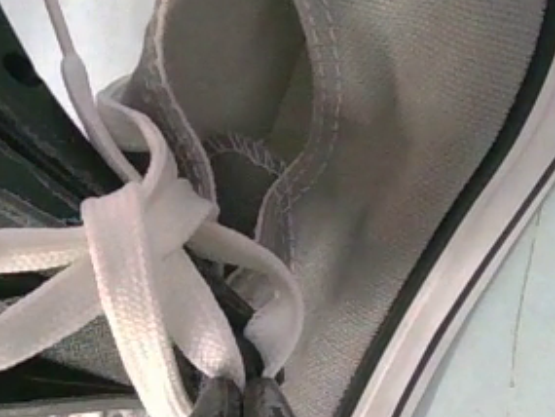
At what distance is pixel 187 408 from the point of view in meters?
0.14

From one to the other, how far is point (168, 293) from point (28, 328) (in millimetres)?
26

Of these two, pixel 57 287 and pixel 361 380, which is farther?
pixel 361 380

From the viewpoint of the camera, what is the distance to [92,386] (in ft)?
0.53

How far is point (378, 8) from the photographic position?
0.14m

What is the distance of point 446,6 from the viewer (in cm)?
13.3

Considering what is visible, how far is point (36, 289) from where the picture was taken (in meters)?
0.14

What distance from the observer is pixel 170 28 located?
0.485 ft

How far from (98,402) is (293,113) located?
0.07m

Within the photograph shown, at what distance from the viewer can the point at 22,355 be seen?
0.477 feet

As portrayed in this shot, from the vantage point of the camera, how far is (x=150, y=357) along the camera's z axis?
136 mm

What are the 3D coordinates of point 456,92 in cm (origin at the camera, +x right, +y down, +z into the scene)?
(2.9, -1.8, 13.9)

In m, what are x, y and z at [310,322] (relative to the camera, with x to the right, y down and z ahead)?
(0.006, 0.023, 0.167)

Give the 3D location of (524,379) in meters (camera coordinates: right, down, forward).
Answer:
(0.050, 0.035, 0.169)

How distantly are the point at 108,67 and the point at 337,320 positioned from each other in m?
0.14

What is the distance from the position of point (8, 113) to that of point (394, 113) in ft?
0.24

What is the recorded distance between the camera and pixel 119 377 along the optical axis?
0.520ft

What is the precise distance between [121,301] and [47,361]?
1.57 inches

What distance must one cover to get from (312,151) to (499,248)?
0.04 metres

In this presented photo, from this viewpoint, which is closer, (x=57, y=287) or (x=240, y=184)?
(x=57, y=287)
